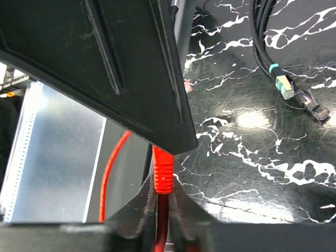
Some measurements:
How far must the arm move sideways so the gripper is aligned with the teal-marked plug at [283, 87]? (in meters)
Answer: 0.117 meters right
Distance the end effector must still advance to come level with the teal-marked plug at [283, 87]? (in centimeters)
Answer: 11.8 centimeters
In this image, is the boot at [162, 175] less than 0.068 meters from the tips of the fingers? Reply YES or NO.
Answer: YES
